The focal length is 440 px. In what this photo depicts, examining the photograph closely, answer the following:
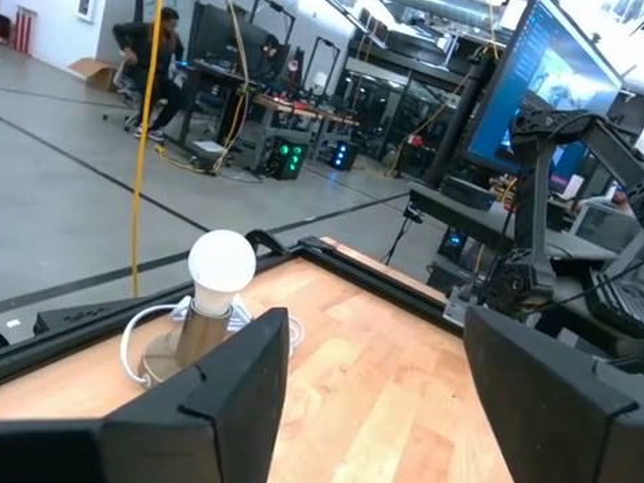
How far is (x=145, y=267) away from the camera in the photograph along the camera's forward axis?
2.41 m

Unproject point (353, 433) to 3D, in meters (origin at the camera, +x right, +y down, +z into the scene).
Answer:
(0.031, 0.192, 0.435)

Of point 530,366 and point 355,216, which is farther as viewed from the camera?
point 355,216

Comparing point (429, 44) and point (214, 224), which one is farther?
point (429, 44)

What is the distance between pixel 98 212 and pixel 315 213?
6.925 ft

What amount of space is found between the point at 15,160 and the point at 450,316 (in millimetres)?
3376

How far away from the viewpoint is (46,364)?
1.265 feet

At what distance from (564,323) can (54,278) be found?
6.679ft

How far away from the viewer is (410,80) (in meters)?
5.37

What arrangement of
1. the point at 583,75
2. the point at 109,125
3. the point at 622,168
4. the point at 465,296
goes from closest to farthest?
the point at 622,168, the point at 465,296, the point at 583,75, the point at 109,125

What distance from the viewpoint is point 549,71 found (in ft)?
3.65

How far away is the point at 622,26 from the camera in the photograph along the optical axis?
380.1cm

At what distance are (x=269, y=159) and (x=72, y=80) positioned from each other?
278.7 centimetres

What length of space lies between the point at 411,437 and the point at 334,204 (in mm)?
4631

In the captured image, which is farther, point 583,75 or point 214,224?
point 214,224

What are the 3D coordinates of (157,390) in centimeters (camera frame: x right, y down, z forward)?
(-2.5, 2.2, 6.7)

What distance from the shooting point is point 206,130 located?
535.2 centimetres

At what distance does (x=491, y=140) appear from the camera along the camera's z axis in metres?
1.14

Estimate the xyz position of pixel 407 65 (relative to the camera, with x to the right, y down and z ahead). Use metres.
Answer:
(1.054, -2.157, 5.373)

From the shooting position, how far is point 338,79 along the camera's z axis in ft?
18.13

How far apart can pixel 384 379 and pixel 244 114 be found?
15.192ft

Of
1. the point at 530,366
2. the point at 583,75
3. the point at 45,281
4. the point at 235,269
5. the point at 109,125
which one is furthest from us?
the point at 109,125

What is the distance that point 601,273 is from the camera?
1239mm
